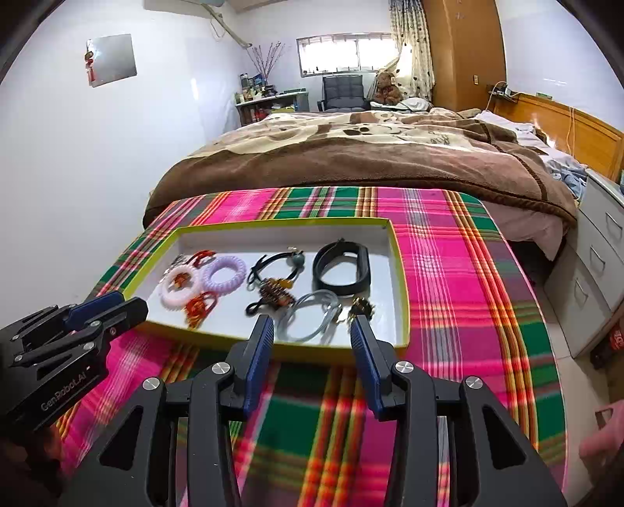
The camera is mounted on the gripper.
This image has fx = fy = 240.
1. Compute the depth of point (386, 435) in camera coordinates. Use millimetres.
About 120 mm from the camera.
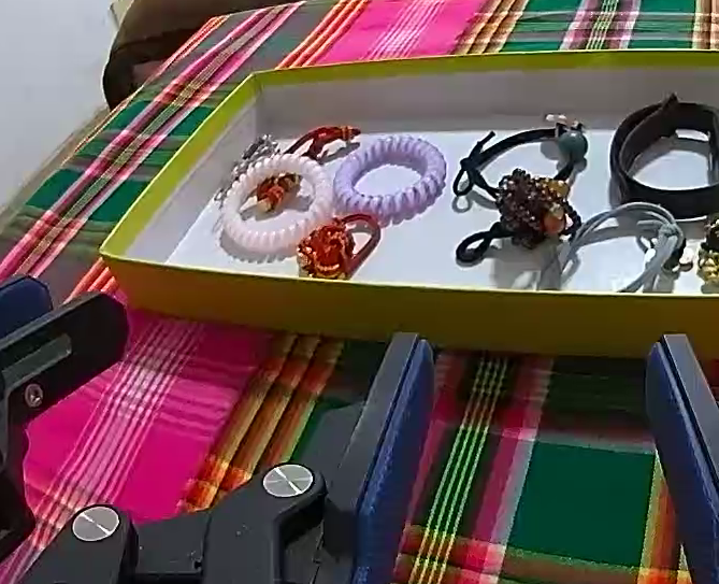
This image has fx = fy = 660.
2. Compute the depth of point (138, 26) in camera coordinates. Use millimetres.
About 915 mm from the camera.
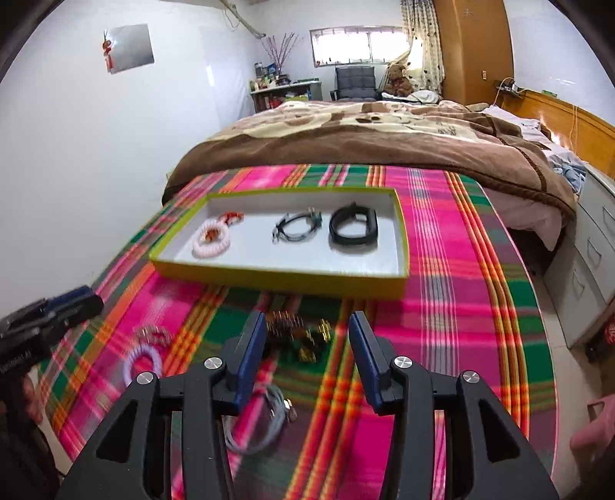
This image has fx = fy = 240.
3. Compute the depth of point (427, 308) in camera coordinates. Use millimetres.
About 182 mm from the camera.
